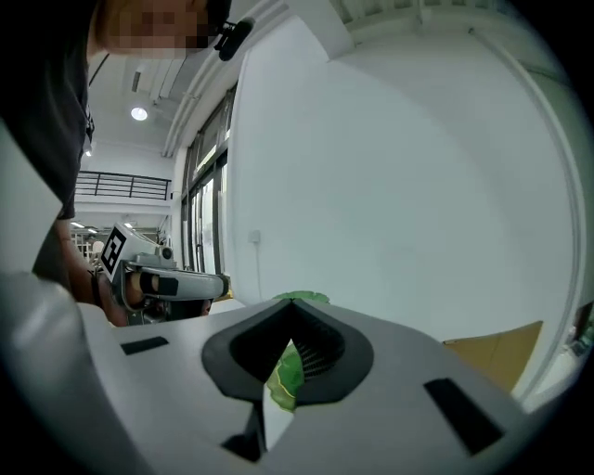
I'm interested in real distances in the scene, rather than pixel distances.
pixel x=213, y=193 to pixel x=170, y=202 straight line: 3.9 m
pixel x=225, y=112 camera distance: 2.2 m
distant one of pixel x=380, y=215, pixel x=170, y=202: pixel x=170, y=202
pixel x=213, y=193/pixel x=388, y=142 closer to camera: pixel x=388, y=142
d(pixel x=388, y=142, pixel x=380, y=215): 0.3 m
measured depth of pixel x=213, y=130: 2.8 m
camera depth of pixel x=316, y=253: 0.7 m
